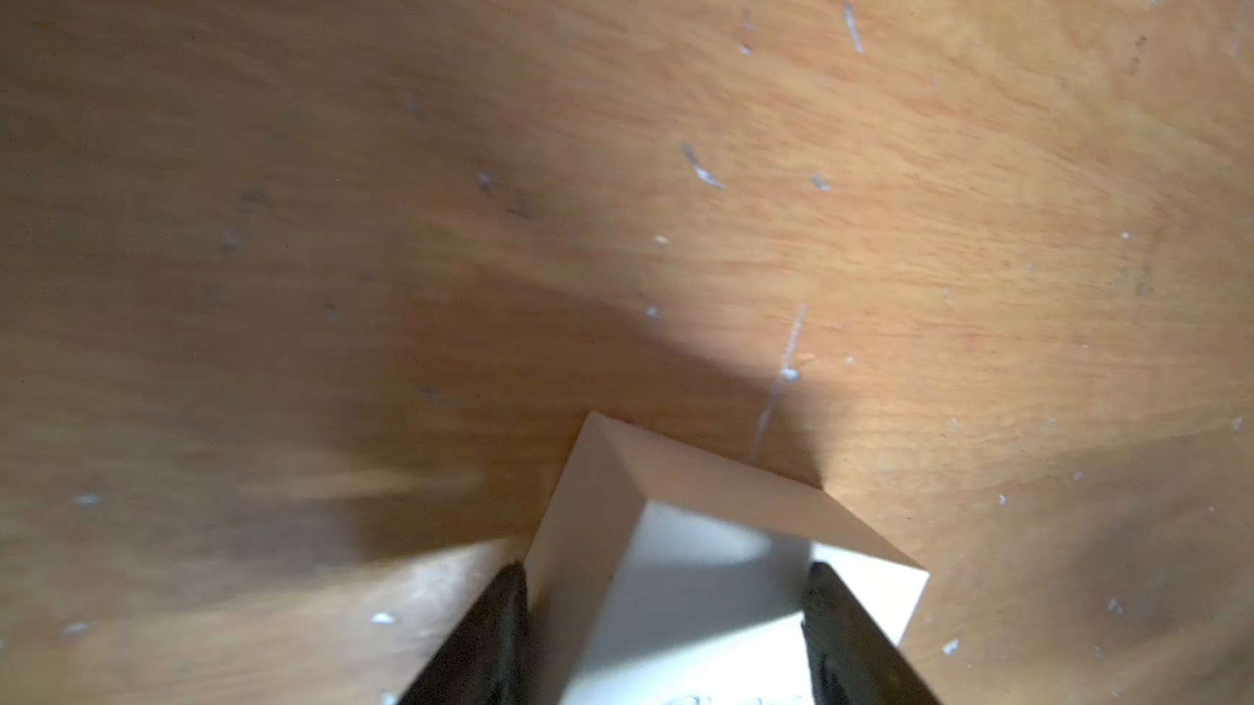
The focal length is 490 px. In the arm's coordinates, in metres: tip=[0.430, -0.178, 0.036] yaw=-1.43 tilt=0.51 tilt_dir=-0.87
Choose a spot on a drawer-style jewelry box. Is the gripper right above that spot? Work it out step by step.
Drawer-style jewelry box: at (696, 624)
Where the gripper would land: (646, 580)
Error right in the image ≈ 0.004 m
Error up in the image ≈ -0.001 m
Image right, in the arm's axes = (cos(yaw), sin(yaw)) = (cos(-1.43), sin(-1.43)) = (0.140, -0.990)
Image up, in the arm's axes = (-sin(yaw), cos(yaw)) = (0.990, 0.140)
Move = error right · image right + error up · image up = 0.004 · (0.140, -0.990) + (-0.001) · (0.990, 0.140) = (0.000, -0.004) m
Target = tip + move = (0.430, -0.178) + (0.000, -0.004) = (0.430, -0.182) m
Length of the move = √(0.000² + (-0.004)²) = 0.004 m
Lined up (within 0.02 m)? 0.004 < 0.02, so yes
